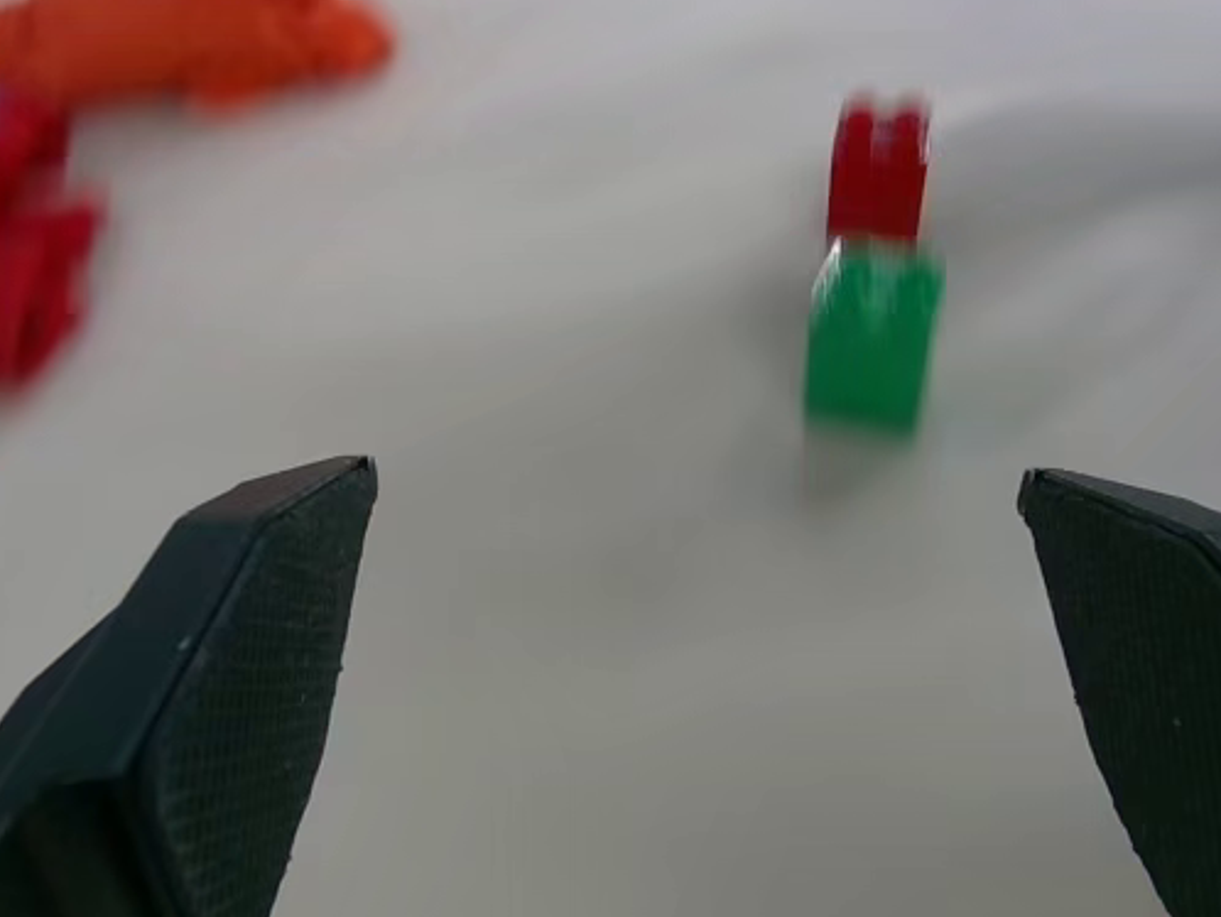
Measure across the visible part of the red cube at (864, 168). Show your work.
Real size ≈ 3.0 cm
Endpoints: (831, 166), (924, 174)
Apparent size = √((924 − 831)² + (174 − 166)²) = 93 px
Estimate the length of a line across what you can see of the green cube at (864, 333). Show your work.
Real size ≈ 3.1 cm
Endpoints: (810, 324), (929, 344)
Apparent size = √((929 − 810)² + (344 − 324)²) = 121 px
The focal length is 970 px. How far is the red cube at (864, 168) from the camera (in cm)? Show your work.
Distance from the camera = focal length × real size ÷ apparent size = 970 × 3.0 ÷ 93 = 31.3 cm
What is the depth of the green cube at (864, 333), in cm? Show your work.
Distance from the camera = focal length × real size ÷ apparent size = 970 × 3.1 ÷ 121 = 24.9 cm
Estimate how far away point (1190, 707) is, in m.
0.073
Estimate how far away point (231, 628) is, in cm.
6.6
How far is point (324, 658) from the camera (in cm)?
8.6
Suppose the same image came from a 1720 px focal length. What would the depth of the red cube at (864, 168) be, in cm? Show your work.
Distance from the camera = focal length × real size ÷ apparent size = 1720 × 3.0 ÷ 93 = 55.5 cm
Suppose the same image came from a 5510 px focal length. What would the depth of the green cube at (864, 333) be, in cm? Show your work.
Distance from the camera = focal length × real size ÷ apparent size = 5510 × 3.1 ÷ 121 = 141.2 cm
